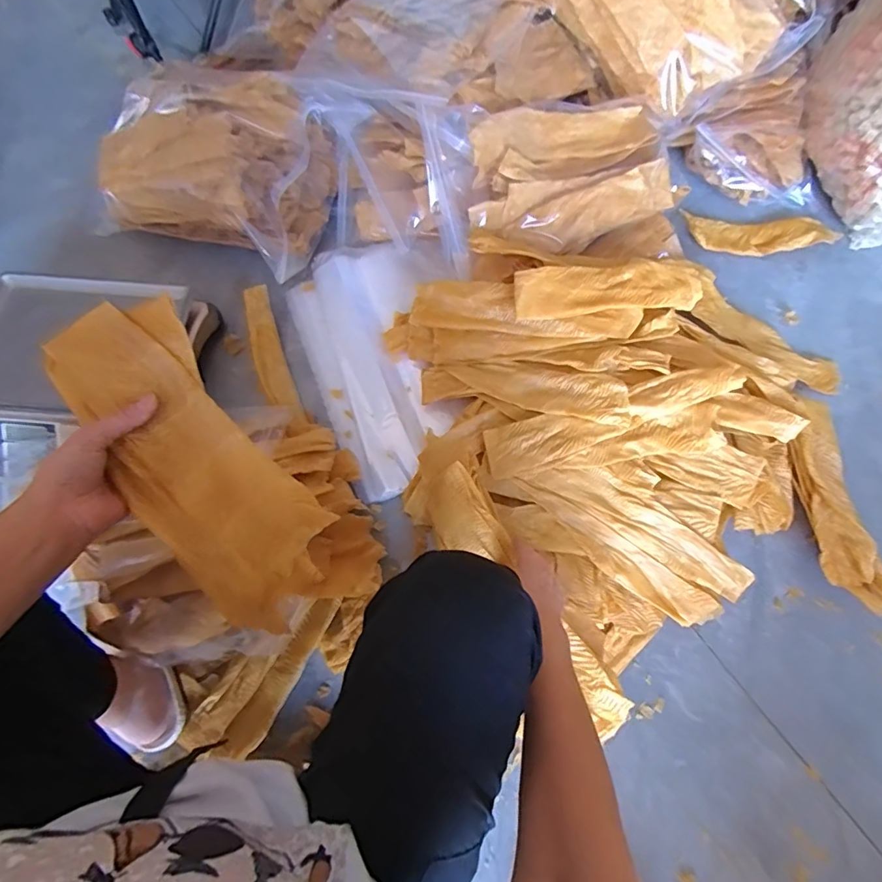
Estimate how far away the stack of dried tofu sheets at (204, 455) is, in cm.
42.6
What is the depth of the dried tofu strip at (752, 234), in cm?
94.8
